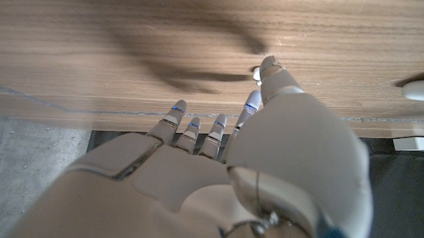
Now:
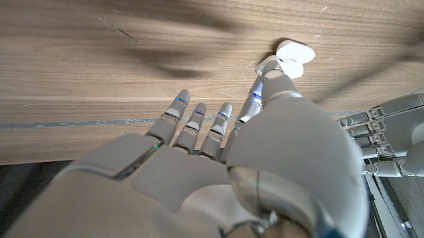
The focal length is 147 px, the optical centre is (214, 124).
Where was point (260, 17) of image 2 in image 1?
out of view
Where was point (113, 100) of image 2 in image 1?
[212, 102]
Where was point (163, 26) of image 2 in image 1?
[317, 53]
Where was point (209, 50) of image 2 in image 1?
[347, 71]
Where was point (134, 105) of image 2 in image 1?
[226, 106]
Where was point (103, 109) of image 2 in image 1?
[197, 107]
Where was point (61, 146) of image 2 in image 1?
[146, 124]
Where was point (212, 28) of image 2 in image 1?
[374, 54]
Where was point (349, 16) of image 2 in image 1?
out of view
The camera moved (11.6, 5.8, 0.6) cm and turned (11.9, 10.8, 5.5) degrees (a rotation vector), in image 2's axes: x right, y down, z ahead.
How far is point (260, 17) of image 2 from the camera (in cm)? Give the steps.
Same point in image 1: out of view, so can't triangulate
Estimated depth ≈ 16.1 cm
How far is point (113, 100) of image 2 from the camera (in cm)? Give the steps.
Same point in image 1: (212, 102)
Lens distortion: small
Corrected for the turn = (212, 102) rotated by (-11.9, -10.8, -5.5) degrees = (183, 134)
Parallax in x = 183 − 113 = 70 px
Pixels from centre = 183 − 214 = -31 px
Depth = (focal length × move right − pixels from centre × move ahead) ÷ parallax = (147 × 11.6 − (-31) × 0.6) ÷ 70 = (1705.2 − (-18.6)) ÷ 70 = 1723.8 ÷ 70 = 24.6 cm
